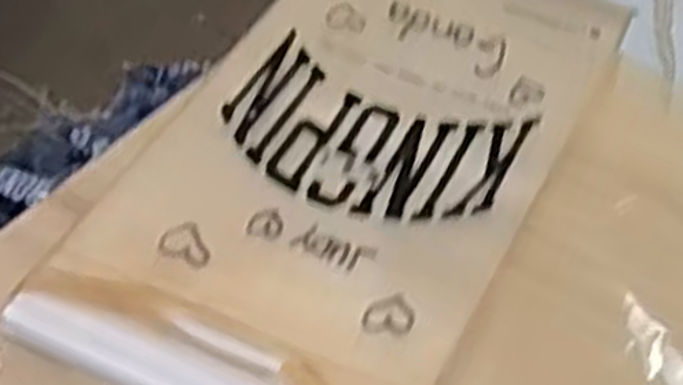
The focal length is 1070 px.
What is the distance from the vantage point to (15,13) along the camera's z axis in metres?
1.871

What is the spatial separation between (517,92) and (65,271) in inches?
11.75

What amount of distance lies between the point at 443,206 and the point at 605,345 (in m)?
0.129

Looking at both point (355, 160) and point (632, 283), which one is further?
point (355, 160)

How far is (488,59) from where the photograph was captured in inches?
28.49

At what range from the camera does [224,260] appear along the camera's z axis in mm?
630

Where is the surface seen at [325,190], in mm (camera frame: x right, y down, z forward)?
(-9, -1, 658)

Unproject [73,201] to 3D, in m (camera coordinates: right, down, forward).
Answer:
(-0.155, 0.004, 0.662)

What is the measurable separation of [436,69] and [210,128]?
0.153 m

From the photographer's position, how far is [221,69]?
2.368ft

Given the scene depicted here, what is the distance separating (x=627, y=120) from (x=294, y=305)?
244 mm

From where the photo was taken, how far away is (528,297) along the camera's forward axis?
60.1 cm

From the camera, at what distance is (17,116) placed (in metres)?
1.738

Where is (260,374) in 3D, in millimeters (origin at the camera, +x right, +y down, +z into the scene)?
(-41, 94, 577)

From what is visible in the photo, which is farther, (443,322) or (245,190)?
(245,190)

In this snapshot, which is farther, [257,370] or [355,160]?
[355,160]

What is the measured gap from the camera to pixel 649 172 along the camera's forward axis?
25.30 inches

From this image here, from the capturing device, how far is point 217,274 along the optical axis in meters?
0.625

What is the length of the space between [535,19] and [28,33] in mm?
1273

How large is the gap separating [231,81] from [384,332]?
215 millimetres

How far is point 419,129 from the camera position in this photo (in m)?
0.686
